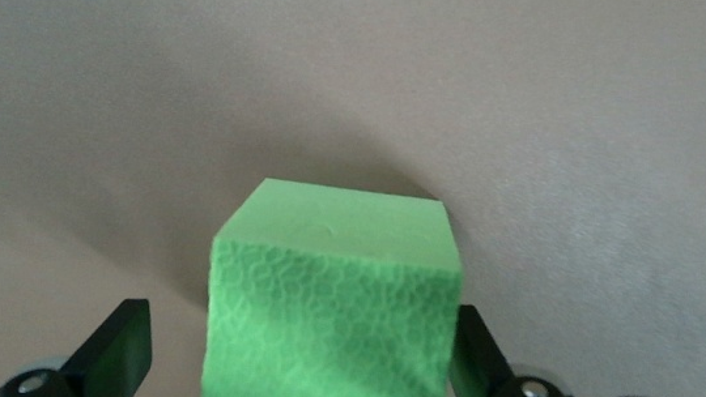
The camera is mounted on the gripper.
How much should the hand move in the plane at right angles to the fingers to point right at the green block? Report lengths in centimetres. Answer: Right by 1.1 centimetres, up by 3.4 centimetres
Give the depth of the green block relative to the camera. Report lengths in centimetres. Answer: 11.3 centimetres
